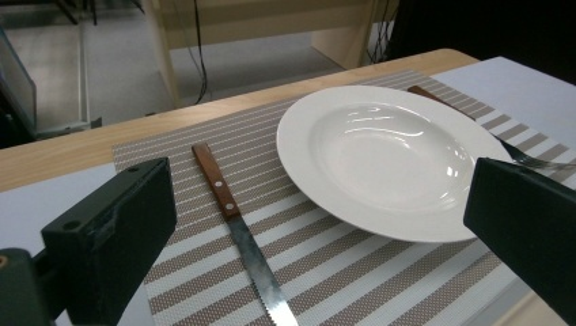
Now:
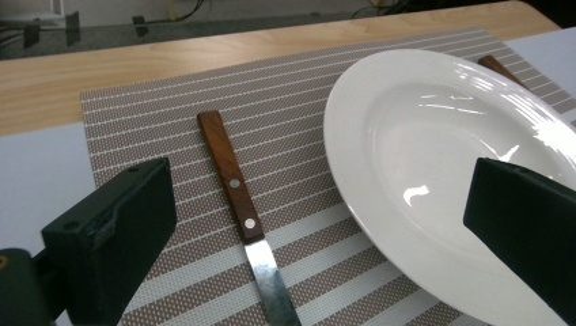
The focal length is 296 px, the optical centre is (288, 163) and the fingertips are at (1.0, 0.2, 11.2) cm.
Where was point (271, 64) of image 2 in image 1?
[246, 113]
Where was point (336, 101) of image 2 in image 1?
[285, 123]
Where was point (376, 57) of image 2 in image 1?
[316, 94]
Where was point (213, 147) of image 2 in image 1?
[204, 165]
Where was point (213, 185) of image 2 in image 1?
[205, 190]
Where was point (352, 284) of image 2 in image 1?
[310, 241]
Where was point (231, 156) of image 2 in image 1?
[215, 168]
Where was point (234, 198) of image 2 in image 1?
[218, 193]
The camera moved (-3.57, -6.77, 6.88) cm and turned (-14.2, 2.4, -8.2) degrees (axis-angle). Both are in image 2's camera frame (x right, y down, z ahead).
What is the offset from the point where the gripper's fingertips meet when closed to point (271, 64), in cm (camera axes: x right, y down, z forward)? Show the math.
Same point in image 1: (246, 113)
Lens distortion: small
With the camera's turn undone = (246, 113) rotated by (14.2, -2.4, 8.2) degrees = (243, 25)
Disparity in y = 25 - 64 = -39 px
Pixels from centre = 25 - 163 = -138 px
Depth = (focal length * move down - pixels from centre * move ahead) / disparity = (296 * (-6.77) - (-138) * 6.88) / (-39) = (-2003.92 - (-949.44)) / (-39) = -1054.48 / (-39) = 27.0 cm
Right of the camera = (x - centre x) * depth / focal length = (271 - 288) * 27.0 / 296 = -1.6 cm
Down from the camera = (y - centre y) * depth / focal length = (64 - 163) * 27.0 / 296 = -9.0 cm
From the fingertips = (right, down, depth) - fingertips = (-1.6, -9.0, 27.0) - (1.0, 0.2, 11.2) = (-2.6, -9.2, 15.8) cm
If I closed now, would that point be between the fingertips? no
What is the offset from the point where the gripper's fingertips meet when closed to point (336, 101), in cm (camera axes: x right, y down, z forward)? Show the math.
Same point in image 1: (285, 123)
Lens distortion: small
With the camera's turn undone = (285, 123) rotated by (14.2, -2.4, 8.2) degrees = (284, 43)
Disparity in y = 43 - 101 = -58 px
Pixels from centre = 43 - 163 = -120 px
Depth = (focal length * move down - pixels from centre * move ahead) / disparity = (296 * (-6.77) - (-120) * 6.88) / (-58) = (-2003.92 - (-825.6)) / (-58) = -1178.32 / (-58) = 20.3 cm
Right of the camera = (x - centre x) * depth / focal length = (336 - 288) * 20.3 / 296 = 3.3 cm
Down from the camera = (y - centre y) * depth / focal length = (101 - 163) * 20.3 / 296 = -4.3 cm
From the fingertips = (right, down, depth) - fingertips = (3.3, -4.3, 20.3) - (1.0, 0.2, 11.2) = (2.3, -4.5, 9.1) cm
If I closed now, would that point be between the fingertips? no
